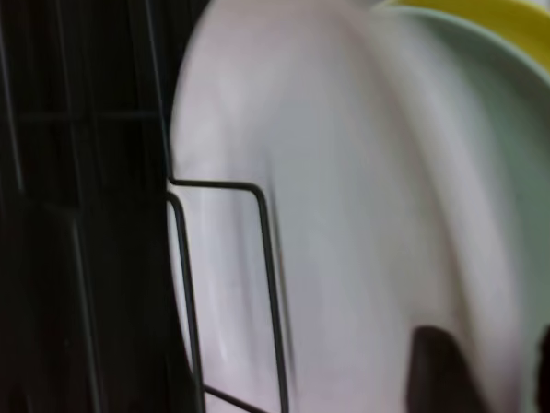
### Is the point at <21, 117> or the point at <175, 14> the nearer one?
The point at <21, 117> is nearer the lens.

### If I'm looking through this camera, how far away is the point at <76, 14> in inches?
The point at <76, 14> sits about 10.5 in away.

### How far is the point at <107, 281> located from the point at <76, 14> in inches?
About 5.0 in apart.

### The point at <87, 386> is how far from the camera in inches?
Looks like 10.7 in.

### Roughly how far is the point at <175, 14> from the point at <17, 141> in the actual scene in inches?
Approximately 4.1 in.

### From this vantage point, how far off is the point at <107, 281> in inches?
The point at <107, 281> sits about 10.9 in away.

